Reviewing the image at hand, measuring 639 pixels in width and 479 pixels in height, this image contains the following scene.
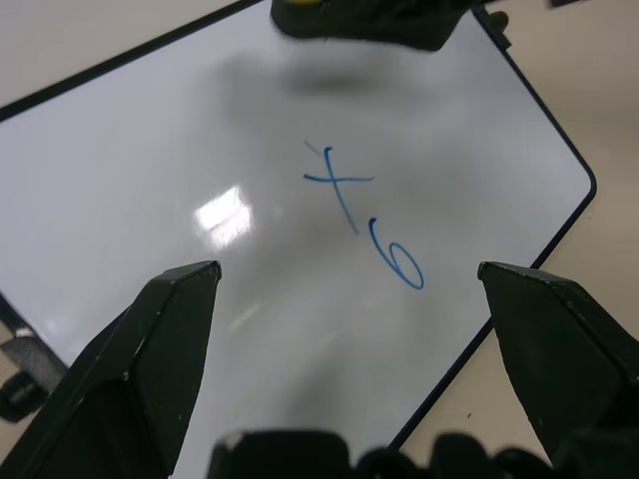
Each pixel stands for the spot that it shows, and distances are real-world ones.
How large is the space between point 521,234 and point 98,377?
21.7cm

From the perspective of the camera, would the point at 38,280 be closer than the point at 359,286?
Yes

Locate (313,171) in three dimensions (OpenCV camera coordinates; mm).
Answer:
(-3, -33, 182)

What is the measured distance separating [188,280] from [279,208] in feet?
0.312

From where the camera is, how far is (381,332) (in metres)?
0.178

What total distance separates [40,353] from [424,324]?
0.507ft

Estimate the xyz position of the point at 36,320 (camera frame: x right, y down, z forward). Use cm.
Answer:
(-9.9, 2.8, 13.6)

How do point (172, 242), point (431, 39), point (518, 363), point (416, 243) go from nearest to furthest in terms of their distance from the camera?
point (518, 363) < point (431, 39) < point (172, 242) < point (416, 243)

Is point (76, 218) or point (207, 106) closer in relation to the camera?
point (76, 218)

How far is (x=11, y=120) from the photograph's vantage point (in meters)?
0.146

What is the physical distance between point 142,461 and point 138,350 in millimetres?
20

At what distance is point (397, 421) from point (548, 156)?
0.180 metres

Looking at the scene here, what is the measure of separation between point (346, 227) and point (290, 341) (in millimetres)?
58

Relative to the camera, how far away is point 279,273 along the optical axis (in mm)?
168

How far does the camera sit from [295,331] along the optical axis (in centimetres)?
16.5

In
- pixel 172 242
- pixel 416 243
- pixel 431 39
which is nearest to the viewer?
pixel 431 39

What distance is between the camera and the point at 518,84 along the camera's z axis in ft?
0.791

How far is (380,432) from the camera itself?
168mm

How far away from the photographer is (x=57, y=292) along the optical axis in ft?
0.458

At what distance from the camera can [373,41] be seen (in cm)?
13.5

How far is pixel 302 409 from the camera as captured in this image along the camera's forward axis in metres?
0.159

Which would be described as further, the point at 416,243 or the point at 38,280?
the point at 416,243

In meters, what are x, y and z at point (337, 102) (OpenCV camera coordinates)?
(0.009, -0.069, 0.193)
